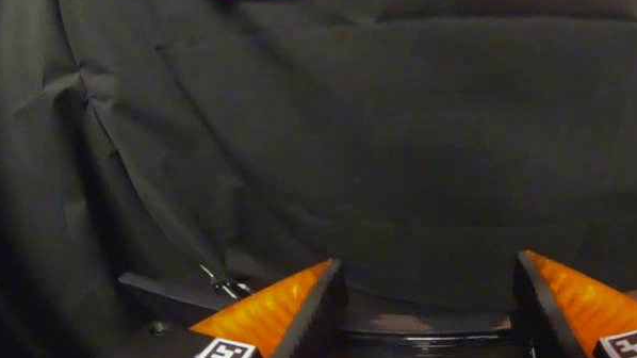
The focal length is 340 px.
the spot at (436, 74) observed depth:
39 cm
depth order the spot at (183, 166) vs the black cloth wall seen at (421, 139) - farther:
the spot at (183, 166)
